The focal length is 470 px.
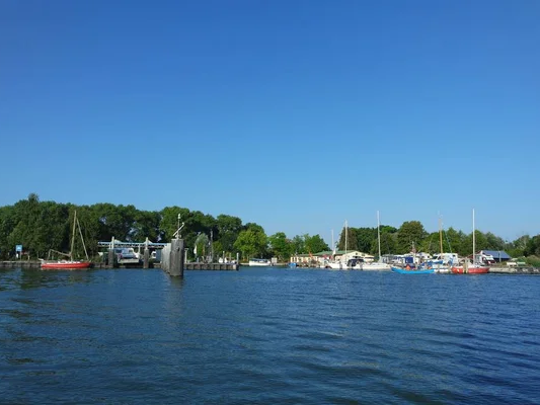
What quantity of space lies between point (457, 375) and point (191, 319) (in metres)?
13.1

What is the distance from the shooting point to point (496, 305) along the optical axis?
1302 inches

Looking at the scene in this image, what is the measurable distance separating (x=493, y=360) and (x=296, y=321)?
969 cm

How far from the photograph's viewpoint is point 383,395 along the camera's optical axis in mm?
11187

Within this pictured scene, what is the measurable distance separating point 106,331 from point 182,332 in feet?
9.87

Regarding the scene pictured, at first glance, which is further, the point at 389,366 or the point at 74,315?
the point at 74,315

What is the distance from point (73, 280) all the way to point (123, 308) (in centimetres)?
2655

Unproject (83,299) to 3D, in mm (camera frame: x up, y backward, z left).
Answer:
(-6379, -30722, 12268)

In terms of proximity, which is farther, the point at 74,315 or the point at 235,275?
the point at 235,275

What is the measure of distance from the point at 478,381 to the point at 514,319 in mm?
15242

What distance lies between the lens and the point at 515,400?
11.0 meters

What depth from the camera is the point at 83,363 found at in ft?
44.5

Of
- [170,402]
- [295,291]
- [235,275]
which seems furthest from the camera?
[235,275]

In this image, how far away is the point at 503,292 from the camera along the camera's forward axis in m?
46.0

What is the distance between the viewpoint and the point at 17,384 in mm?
11595

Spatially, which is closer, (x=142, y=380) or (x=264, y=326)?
(x=142, y=380)

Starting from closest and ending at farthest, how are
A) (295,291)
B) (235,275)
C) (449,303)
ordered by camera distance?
(449,303) → (295,291) → (235,275)

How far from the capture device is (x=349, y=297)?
37.2 metres

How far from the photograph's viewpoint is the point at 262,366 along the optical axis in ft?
44.8

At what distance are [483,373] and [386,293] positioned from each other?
29302 mm

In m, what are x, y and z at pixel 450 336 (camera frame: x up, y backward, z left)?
(-5.65, -19.53, -7.58)

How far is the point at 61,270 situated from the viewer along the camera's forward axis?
76.1 metres

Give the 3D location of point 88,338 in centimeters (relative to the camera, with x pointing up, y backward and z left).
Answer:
(-502, -1718, 667)
